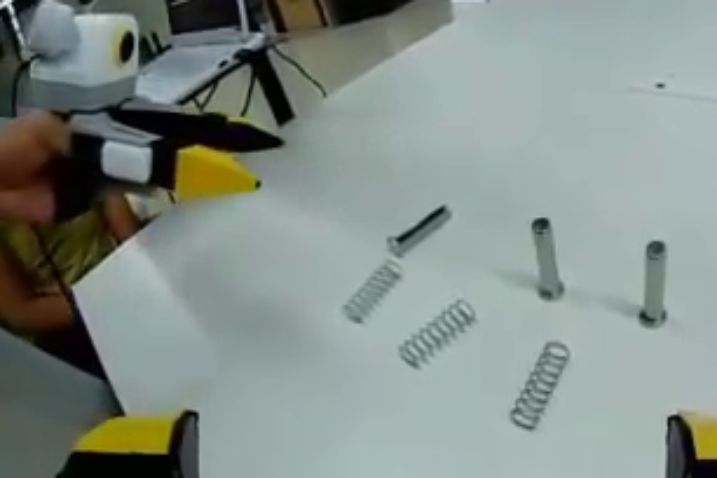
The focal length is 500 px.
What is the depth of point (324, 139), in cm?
62.9
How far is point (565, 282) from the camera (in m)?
0.318
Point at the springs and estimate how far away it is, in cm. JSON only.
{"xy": [434, 329], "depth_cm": 31.8}
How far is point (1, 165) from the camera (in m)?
0.233
